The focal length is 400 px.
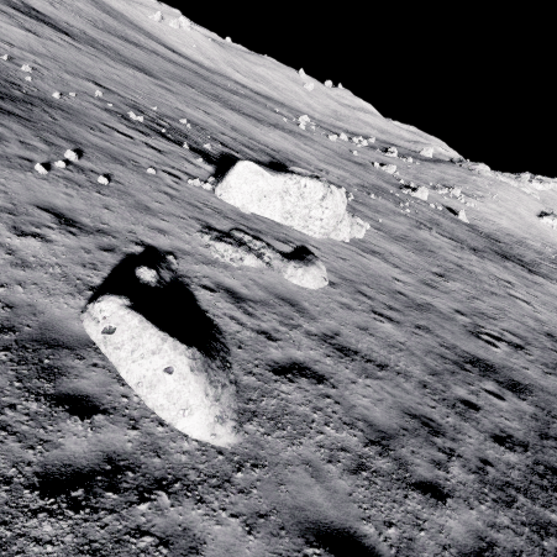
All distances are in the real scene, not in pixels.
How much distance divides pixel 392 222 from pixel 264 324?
2149cm

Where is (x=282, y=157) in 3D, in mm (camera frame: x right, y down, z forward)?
(321, -9632, 30388)

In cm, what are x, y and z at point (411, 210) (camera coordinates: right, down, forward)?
(1261, -652, 3640)

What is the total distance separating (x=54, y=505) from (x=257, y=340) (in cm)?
459

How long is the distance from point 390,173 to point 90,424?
58616 millimetres

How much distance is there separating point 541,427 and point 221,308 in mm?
9630

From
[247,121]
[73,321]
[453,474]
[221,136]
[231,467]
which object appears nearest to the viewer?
[231,467]

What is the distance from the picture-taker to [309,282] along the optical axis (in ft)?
39.0

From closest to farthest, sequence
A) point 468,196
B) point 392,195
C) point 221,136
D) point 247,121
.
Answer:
point 221,136
point 247,121
point 392,195
point 468,196

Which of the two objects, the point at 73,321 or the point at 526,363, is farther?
the point at 526,363

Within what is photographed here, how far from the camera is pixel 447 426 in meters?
9.02

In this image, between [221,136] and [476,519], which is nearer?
[476,519]

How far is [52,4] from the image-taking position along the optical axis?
39.7 metres

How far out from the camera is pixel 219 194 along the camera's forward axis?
14807 mm

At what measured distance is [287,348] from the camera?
863 centimetres

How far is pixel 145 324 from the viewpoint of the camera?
6.33 metres

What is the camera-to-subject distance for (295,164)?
30679 mm

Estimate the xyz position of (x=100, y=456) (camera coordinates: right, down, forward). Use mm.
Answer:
(-2093, 2071, 4957)

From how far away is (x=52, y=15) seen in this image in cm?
3412

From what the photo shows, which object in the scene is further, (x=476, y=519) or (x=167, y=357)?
(x=476, y=519)

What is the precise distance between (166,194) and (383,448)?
31.4ft

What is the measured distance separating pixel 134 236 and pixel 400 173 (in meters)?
59.5

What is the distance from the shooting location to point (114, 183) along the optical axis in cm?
1152
